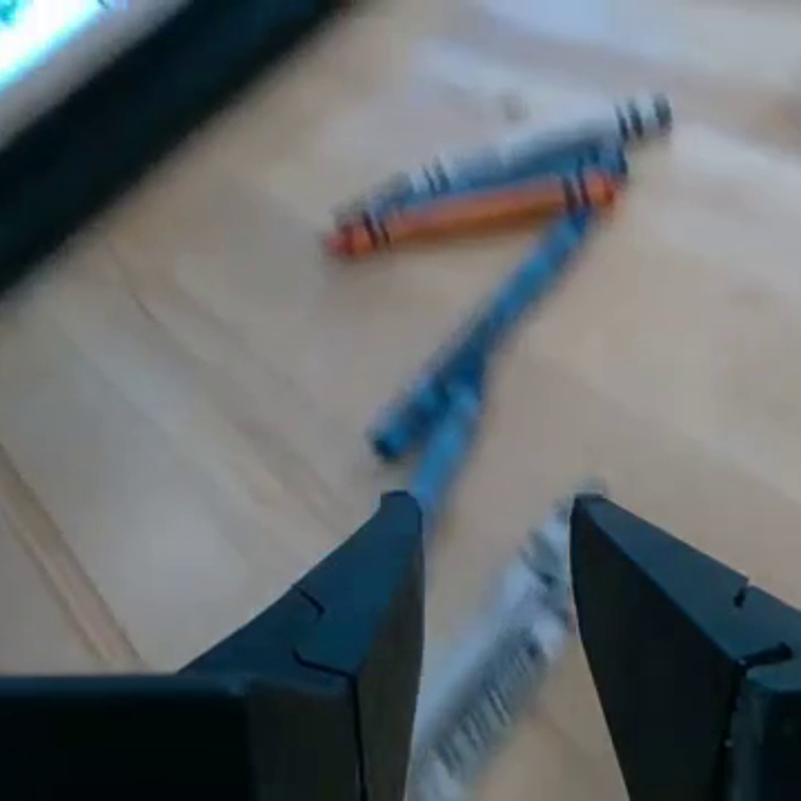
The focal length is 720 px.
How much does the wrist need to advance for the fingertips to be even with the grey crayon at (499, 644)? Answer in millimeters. 23 millimeters
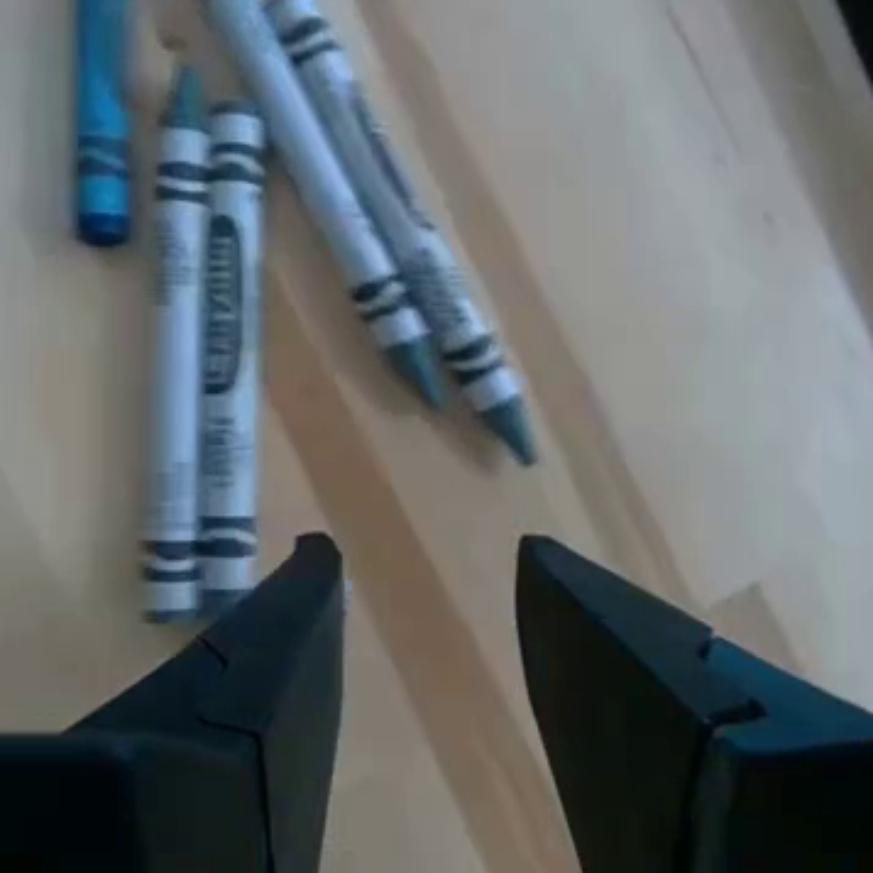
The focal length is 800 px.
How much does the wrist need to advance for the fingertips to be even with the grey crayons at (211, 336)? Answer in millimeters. 31 millimeters
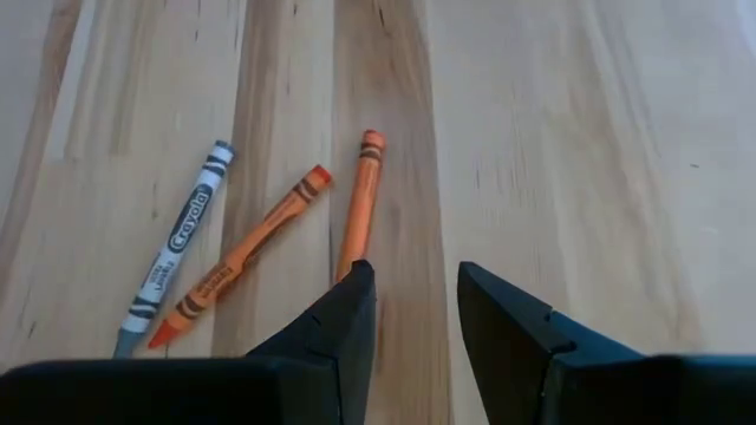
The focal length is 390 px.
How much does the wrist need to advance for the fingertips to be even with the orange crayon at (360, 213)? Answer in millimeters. 44 millimeters
